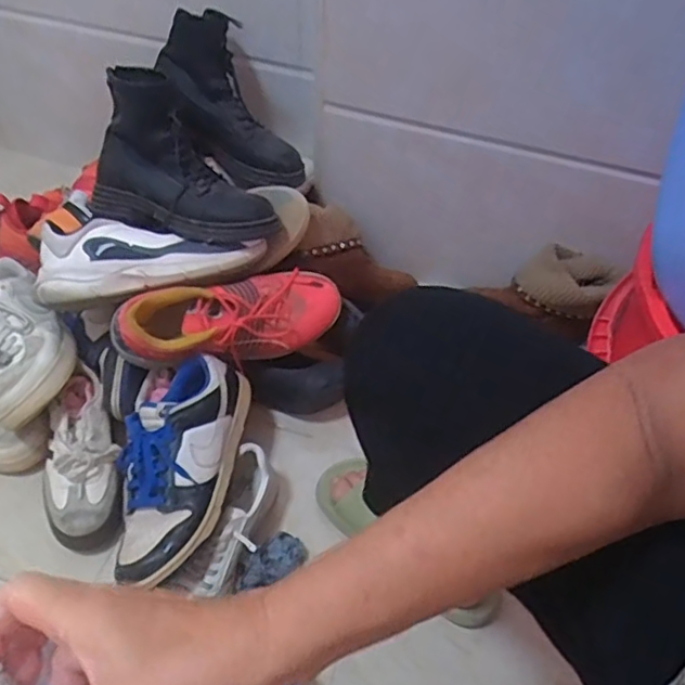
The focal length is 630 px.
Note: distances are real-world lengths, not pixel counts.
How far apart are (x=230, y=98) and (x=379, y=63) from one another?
21.0 cm

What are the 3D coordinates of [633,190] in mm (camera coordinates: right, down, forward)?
(383, -201, 834)

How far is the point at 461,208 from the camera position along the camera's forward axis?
96.5cm

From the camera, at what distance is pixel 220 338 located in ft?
2.54

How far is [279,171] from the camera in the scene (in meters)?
0.87

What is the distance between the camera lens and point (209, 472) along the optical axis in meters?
0.70

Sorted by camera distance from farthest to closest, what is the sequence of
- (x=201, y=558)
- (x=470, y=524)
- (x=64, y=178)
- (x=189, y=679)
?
(x=64, y=178) > (x=201, y=558) > (x=470, y=524) > (x=189, y=679)

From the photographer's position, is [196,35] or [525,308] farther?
[525,308]

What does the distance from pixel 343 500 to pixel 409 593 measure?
0.49 meters

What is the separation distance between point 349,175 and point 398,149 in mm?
104

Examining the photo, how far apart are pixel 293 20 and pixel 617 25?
1.330 ft

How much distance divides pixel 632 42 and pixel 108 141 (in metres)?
0.64

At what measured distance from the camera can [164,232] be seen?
796 mm

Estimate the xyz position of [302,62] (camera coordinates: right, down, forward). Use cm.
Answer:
(-5.6, -39.3, 89.0)

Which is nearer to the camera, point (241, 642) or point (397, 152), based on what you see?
point (241, 642)

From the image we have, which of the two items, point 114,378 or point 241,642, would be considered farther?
point 114,378

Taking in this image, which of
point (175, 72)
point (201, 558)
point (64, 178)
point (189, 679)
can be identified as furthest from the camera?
point (64, 178)

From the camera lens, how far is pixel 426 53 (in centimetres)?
78.1

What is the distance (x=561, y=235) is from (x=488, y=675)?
62.1 cm

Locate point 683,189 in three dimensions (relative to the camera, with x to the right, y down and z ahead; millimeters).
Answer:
(388, -174, 721)

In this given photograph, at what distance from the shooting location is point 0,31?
1.01 m

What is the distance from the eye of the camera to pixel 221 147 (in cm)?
87.0

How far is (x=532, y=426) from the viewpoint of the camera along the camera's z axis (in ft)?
1.00
